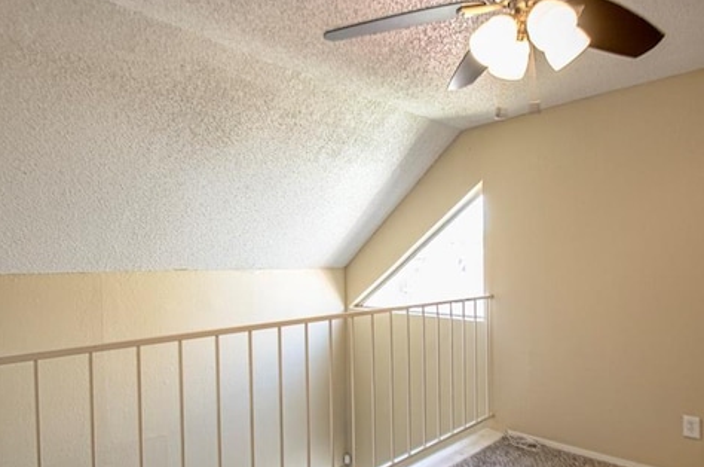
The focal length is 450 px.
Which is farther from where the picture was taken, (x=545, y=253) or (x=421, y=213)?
(x=421, y=213)

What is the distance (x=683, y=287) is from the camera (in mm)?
2351

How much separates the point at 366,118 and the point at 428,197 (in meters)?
0.99

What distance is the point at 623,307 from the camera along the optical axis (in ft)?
8.33

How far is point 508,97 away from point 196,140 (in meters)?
1.77

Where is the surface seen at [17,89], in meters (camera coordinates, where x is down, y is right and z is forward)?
(-0.57, -1.33, 1.80)

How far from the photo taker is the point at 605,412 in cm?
257

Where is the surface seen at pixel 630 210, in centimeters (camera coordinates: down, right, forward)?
(-12, 154, 253)

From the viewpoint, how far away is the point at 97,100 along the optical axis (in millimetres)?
1983

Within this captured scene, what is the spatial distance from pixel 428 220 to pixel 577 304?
1.23 m

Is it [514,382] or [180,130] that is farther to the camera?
[514,382]

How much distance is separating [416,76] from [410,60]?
198 mm

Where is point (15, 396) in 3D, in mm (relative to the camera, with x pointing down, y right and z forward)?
(917, -1894, 2502)

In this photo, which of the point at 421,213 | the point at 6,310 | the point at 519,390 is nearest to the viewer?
the point at 6,310

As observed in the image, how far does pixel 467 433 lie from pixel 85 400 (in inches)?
96.1

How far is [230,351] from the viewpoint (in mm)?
3452

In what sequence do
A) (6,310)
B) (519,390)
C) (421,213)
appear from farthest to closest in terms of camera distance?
(421,213)
(519,390)
(6,310)

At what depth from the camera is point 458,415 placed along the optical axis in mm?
3270

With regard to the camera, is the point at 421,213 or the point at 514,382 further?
the point at 421,213

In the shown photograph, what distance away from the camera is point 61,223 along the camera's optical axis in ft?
7.78

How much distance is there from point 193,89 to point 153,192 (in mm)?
665

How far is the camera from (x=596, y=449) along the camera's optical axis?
2594 mm

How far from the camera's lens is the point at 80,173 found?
7.23 ft
